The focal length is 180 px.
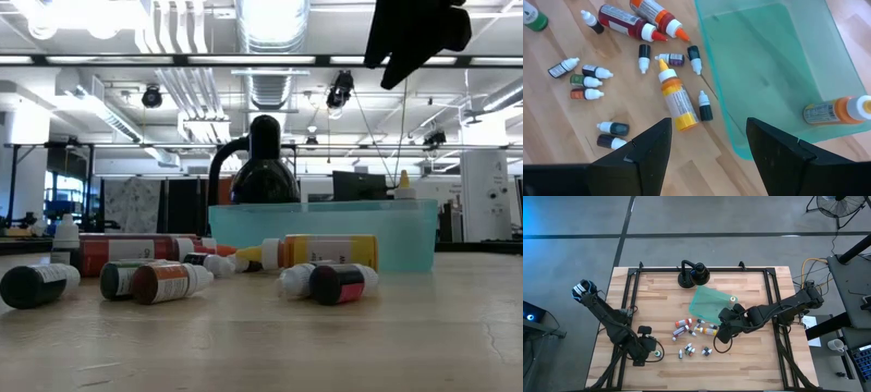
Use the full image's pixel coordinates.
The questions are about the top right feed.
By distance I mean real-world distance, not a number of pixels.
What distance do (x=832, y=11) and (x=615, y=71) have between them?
1.332 feet

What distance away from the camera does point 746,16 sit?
322mm

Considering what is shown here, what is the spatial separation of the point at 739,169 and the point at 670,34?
0.243 metres

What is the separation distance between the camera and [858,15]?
1.056 ft

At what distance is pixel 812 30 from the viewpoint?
0.316 meters

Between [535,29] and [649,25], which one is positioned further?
[535,29]

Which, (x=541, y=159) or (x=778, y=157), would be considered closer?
(x=778, y=157)

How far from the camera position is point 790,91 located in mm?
294

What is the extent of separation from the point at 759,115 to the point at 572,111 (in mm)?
307

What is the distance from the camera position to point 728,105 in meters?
0.290

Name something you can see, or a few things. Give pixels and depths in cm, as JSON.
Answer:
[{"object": "yellow bottle", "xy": [676, 99], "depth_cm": 25.9}, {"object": "green container", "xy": [778, 71], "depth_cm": 30.1}]

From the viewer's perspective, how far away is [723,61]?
0.305 metres

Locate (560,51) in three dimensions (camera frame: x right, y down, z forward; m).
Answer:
(-0.240, -0.081, 0.310)

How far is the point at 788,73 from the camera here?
0.300m

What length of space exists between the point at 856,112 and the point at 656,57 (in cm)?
27.8

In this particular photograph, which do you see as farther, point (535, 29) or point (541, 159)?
point (535, 29)

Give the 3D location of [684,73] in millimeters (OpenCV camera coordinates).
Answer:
(-19, -41, 301)

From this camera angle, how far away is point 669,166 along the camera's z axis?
27.1cm
